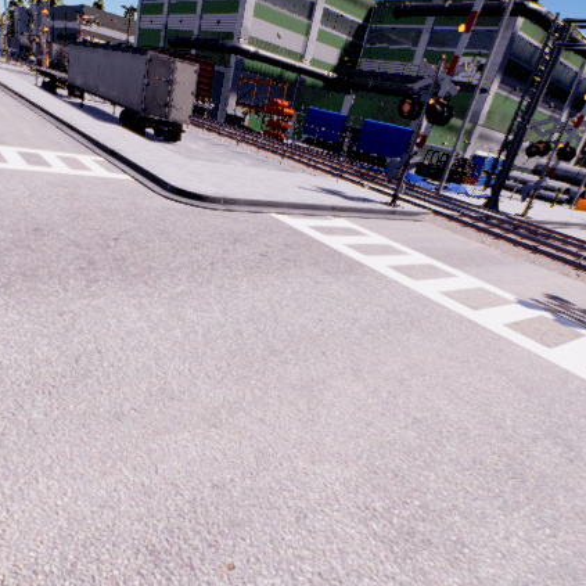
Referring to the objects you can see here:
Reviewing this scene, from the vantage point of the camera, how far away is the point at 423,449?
4439mm

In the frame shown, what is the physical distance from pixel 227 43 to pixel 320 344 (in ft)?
136

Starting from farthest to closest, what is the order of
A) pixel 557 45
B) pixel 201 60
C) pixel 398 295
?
1. pixel 201 60
2. pixel 557 45
3. pixel 398 295

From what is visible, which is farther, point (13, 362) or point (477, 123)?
point (477, 123)

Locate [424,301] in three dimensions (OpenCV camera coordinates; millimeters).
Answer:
(2456, 166, 8648)

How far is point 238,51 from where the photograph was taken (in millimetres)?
39943

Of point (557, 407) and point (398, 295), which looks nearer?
point (557, 407)

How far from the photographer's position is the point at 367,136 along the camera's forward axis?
30.4 meters

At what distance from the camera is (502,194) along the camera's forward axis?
133ft

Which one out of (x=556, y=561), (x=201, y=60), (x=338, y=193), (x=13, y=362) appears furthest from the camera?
(x=201, y=60)

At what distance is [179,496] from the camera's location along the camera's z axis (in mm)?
3149

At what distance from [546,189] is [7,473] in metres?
50.9

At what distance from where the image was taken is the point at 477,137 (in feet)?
141

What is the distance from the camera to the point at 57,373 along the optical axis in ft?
13.1

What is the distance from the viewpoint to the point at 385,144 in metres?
29.4

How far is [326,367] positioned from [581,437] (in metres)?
3.05

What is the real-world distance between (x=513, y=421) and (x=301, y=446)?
2.84m

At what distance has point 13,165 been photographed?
1056cm

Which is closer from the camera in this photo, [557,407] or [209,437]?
[209,437]

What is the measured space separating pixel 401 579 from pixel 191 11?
54.9m

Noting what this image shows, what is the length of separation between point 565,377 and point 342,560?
214 inches

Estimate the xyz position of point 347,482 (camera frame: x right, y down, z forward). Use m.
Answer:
(0.44, 1.59, 3.74)

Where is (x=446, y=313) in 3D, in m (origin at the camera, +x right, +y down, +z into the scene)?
(2.75, 0.38, 8.30)
